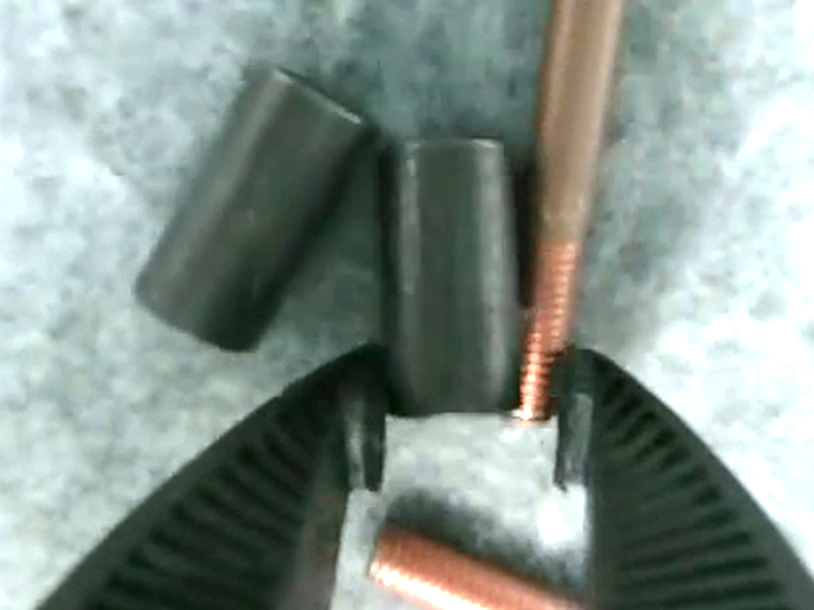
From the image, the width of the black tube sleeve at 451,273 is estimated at 1.5 cm.
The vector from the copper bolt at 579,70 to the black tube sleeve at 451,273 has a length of 3.1 cm.
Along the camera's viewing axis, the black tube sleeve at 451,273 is 10.7 cm out.
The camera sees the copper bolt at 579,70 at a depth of 11.5 cm.
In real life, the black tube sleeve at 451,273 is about 3.3 cm long.
